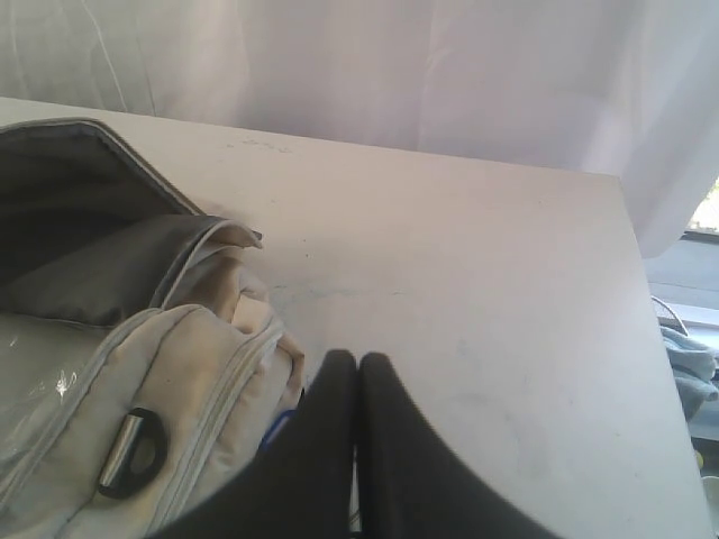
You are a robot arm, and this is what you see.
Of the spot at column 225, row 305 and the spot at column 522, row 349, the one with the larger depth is the spot at column 522, row 349.
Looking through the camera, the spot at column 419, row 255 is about 61 centimeters away.
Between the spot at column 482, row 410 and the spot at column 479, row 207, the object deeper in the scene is the spot at column 479, row 207.
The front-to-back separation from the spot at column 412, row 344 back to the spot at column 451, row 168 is 18 centimeters.
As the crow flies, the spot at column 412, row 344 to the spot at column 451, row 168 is 27 centimeters.
